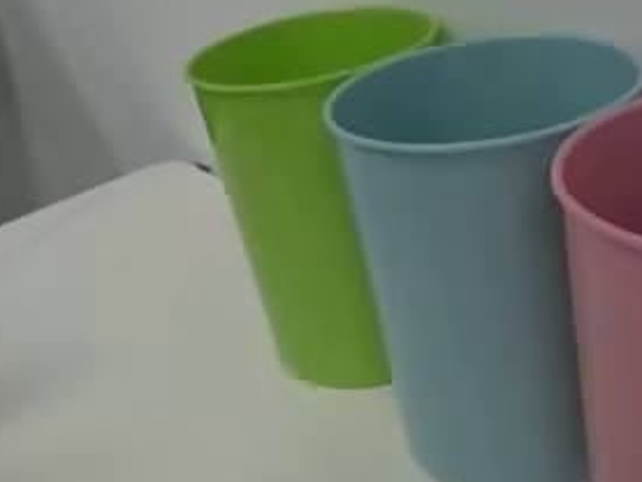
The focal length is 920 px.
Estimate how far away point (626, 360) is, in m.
0.348
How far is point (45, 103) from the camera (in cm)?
147.1
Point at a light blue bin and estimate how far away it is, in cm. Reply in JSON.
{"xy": [462, 232], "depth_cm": 42.7}
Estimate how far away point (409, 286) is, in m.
0.463
